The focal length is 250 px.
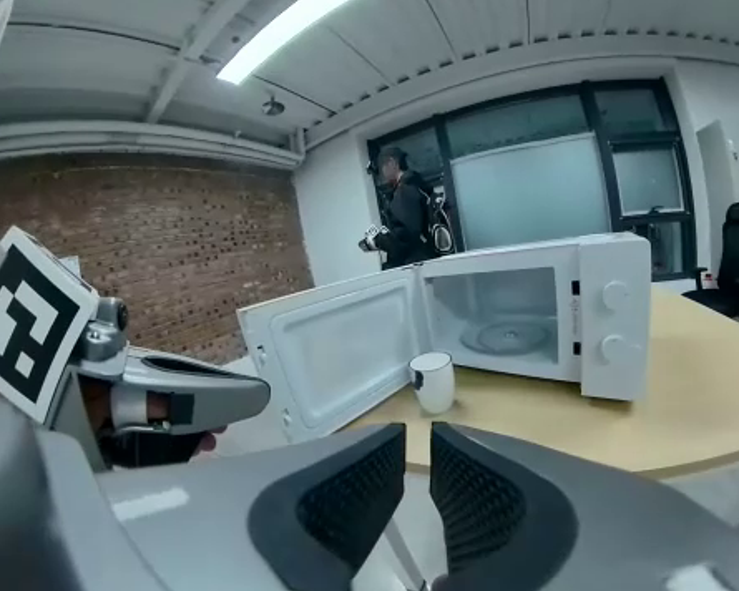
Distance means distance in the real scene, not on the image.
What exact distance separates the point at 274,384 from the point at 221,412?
0.230 metres

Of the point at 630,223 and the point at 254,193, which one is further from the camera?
the point at 254,193

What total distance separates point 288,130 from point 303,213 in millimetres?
1128

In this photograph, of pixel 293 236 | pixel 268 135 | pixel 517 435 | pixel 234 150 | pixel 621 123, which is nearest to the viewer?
pixel 517 435

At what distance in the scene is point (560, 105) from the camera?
1724 mm

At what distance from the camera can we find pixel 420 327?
0.550m

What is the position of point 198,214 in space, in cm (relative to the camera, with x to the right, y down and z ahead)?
(-186.5, -86.2, 251.5)

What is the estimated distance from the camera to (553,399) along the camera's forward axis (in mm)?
323

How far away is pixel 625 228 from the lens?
1.587 m

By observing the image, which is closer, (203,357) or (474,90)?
(474,90)

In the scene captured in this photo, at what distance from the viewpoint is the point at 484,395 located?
405mm

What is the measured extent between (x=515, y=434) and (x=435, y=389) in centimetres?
14.7

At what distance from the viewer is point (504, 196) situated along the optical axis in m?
2.270

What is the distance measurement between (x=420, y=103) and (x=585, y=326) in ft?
9.564

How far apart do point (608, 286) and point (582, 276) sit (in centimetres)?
4.1

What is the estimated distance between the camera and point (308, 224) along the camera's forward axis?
355.9 centimetres

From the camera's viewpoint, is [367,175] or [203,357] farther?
[367,175]

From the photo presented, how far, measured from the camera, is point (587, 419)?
253 mm

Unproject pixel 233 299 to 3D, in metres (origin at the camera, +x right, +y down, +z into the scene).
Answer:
(-1.552, 0.037, 2.796)

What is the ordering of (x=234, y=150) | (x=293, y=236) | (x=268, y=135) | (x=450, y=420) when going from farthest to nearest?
(x=293, y=236) → (x=268, y=135) → (x=234, y=150) → (x=450, y=420)

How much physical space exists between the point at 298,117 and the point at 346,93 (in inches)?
25.94

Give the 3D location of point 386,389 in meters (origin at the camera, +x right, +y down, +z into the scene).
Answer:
(0.029, 0.188, 0.487)

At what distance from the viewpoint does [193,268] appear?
97.26 inches
